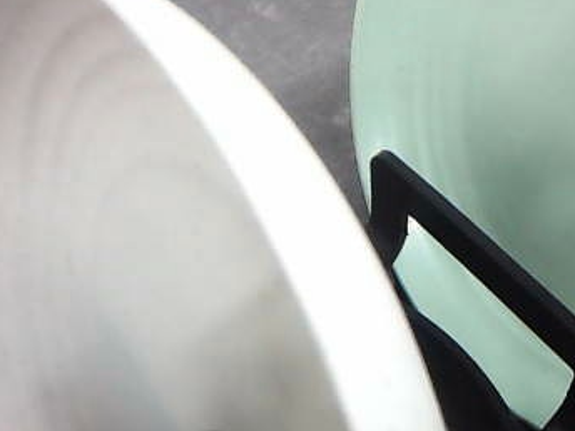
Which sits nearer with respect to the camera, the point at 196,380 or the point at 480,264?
the point at 196,380

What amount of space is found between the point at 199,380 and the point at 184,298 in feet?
0.063

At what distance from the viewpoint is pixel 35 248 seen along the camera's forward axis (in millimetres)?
224

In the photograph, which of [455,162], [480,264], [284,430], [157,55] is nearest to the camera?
[157,55]

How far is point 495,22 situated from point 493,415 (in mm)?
127

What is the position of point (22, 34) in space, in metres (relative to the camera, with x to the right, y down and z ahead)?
(-0.055, -0.038, 0.173)

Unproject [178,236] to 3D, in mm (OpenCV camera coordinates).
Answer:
(-23, 5, 165)

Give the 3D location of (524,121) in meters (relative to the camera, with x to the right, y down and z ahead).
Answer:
(0.078, -0.032, 0.247)

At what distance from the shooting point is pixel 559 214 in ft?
0.797

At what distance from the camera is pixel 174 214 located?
6.43 inches

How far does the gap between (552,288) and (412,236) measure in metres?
0.051

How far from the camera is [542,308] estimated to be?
198 millimetres

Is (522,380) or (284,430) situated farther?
(522,380)

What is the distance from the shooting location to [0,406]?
0.791 feet

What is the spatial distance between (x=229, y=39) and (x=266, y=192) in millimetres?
328

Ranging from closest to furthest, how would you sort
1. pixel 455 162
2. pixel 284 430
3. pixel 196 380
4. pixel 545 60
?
pixel 284 430
pixel 196 380
pixel 545 60
pixel 455 162

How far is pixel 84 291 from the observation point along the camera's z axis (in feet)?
0.698

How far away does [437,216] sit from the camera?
0.740 ft

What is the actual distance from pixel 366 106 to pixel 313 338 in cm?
20.3

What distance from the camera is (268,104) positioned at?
100 millimetres

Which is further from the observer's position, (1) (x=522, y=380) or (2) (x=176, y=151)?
(1) (x=522, y=380)

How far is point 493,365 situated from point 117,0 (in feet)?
0.606

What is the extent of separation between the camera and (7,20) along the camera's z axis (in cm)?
17.3
